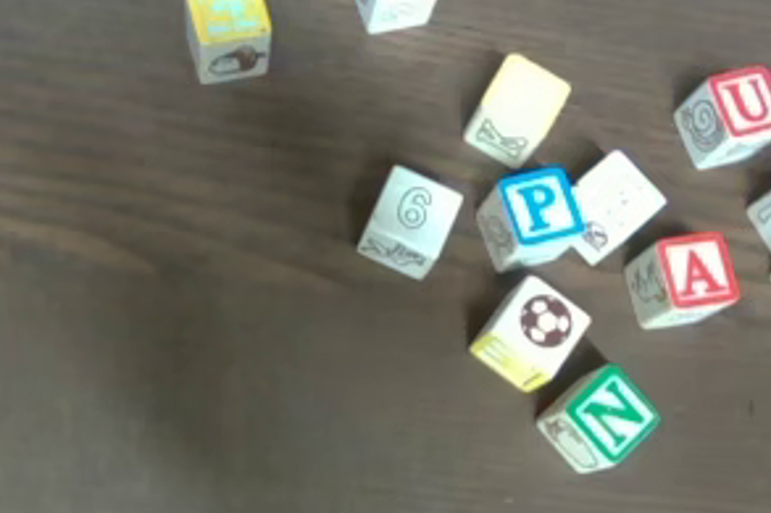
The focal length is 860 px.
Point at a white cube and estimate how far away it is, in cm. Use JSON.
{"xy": [414, 211], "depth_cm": 33.2}
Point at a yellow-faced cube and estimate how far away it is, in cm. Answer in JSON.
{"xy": [227, 17], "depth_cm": 34.0}
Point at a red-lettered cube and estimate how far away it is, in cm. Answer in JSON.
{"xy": [685, 288], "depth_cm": 33.8}
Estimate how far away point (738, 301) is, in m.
0.37
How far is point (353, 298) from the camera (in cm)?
35.2
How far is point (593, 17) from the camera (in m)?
0.40
